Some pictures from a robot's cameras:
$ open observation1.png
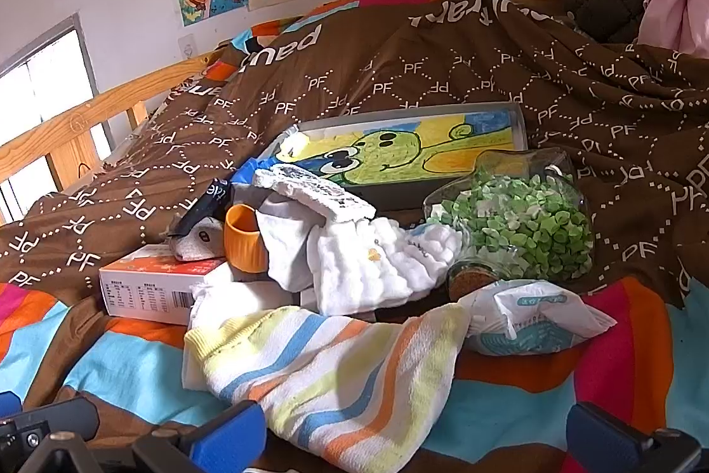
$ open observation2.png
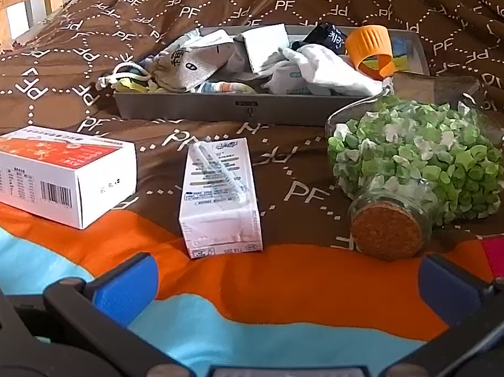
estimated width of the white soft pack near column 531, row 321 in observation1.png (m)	0.043
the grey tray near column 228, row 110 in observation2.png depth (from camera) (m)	0.413
